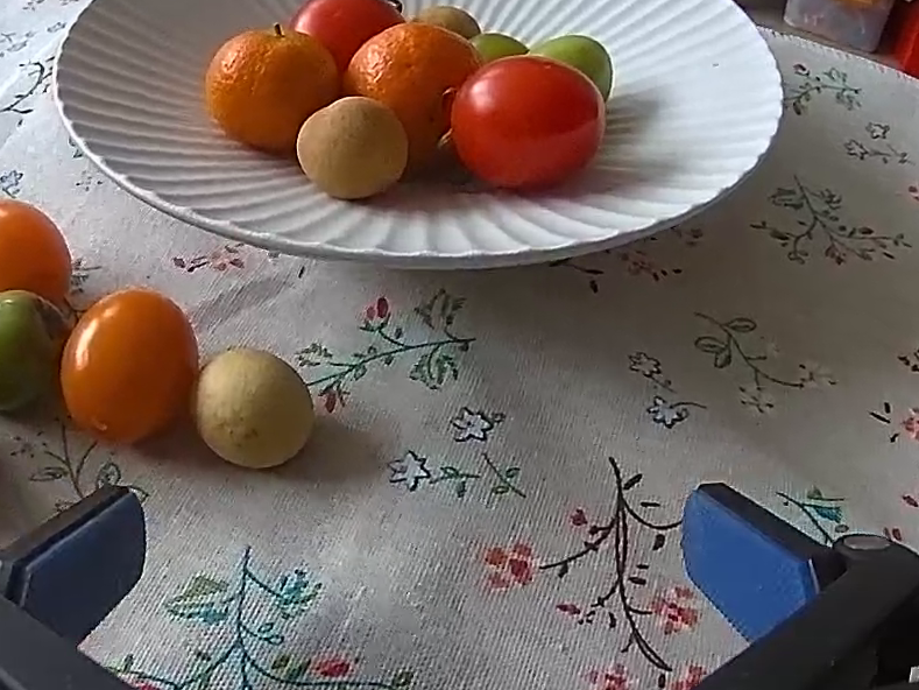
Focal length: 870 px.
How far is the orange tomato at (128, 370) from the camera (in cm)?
18.5
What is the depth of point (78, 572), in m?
0.097
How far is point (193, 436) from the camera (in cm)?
18.5
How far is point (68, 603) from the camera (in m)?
0.094
